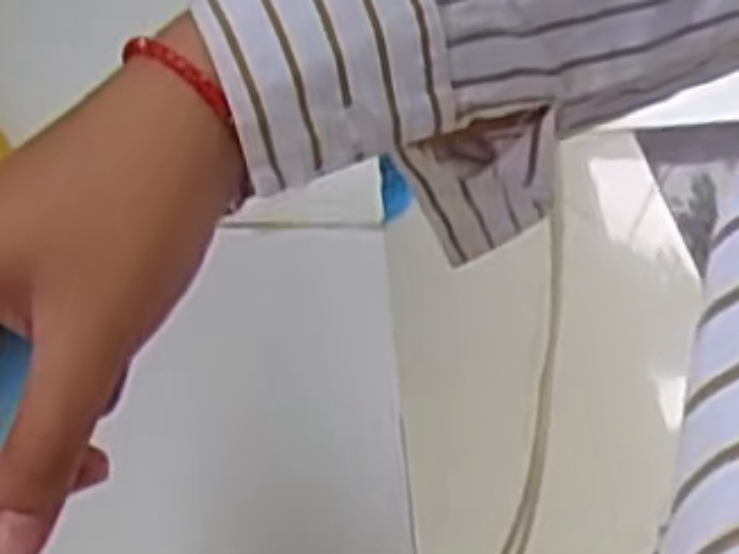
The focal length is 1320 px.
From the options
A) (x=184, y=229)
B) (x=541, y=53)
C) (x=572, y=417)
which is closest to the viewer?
(x=184, y=229)

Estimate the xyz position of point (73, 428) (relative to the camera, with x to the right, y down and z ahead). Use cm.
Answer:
(-6.6, 3.4, 29.1)

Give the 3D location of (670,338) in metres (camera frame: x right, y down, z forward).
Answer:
(0.215, 0.043, 0.990)

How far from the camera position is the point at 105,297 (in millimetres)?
290

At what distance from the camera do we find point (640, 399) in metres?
1.02

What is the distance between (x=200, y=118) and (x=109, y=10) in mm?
333

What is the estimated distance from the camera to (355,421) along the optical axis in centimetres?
44.9

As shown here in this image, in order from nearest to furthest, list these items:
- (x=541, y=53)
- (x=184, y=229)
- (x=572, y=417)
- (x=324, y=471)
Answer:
(x=184, y=229)
(x=541, y=53)
(x=324, y=471)
(x=572, y=417)

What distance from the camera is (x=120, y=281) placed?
11.43 inches

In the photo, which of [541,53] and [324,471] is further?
[324,471]

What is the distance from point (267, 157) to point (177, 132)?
0.075ft

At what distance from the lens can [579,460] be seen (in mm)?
1024

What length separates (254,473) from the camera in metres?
0.43

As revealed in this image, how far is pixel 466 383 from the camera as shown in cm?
84.5

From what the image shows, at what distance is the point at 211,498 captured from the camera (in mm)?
422

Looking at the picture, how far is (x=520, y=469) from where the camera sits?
86.5cm

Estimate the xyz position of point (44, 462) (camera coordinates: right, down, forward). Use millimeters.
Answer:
(-72, 41, 289)

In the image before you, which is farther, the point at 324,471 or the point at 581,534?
the point at 581,534

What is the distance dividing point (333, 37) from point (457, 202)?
0.11 m

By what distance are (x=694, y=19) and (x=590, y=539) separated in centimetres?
74.0

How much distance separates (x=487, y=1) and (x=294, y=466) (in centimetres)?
17.7

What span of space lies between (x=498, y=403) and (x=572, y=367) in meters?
0.15
